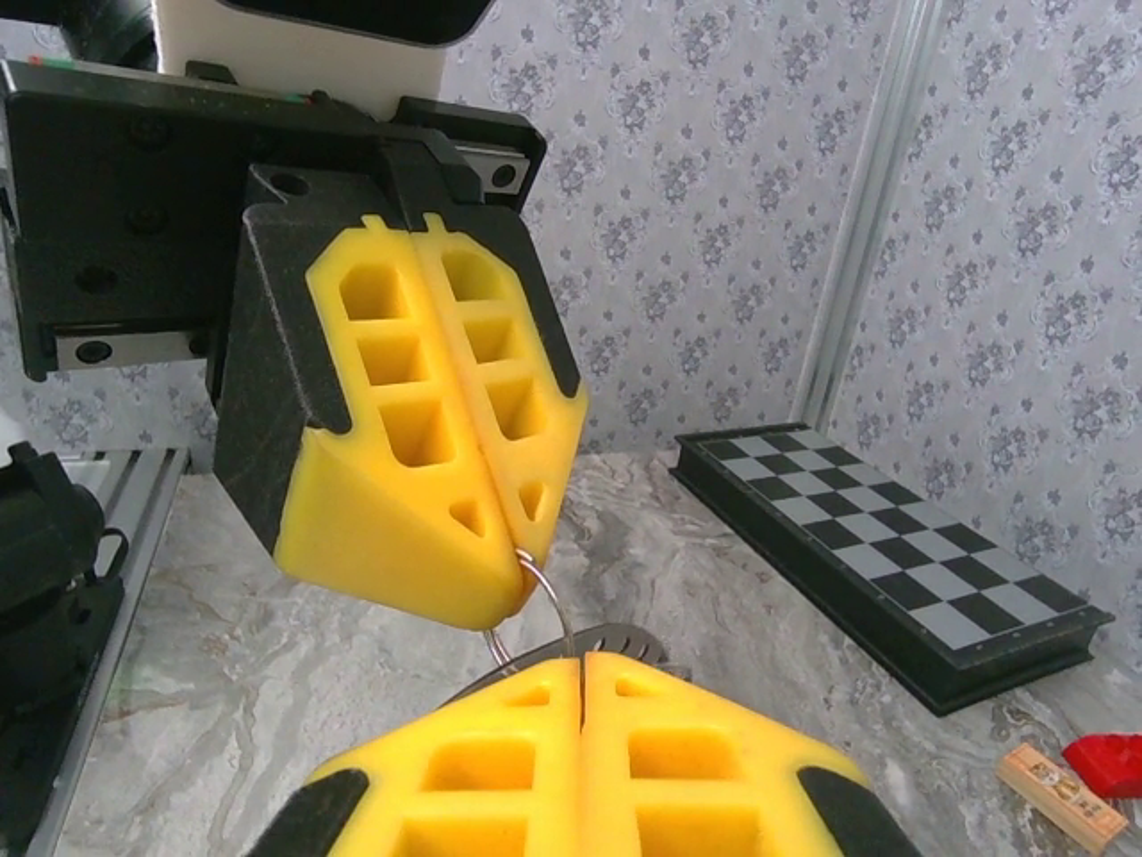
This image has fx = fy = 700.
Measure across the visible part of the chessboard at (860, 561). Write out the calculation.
Physical size ≈ 35.9 cm
Endpoints: (680, 449), (1041, 675)
Size in the image = √((1041 − 680)² + (675 − 449)²) = 426 px
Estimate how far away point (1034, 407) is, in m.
0.638
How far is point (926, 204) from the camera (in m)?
0.742
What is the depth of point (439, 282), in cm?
11.5
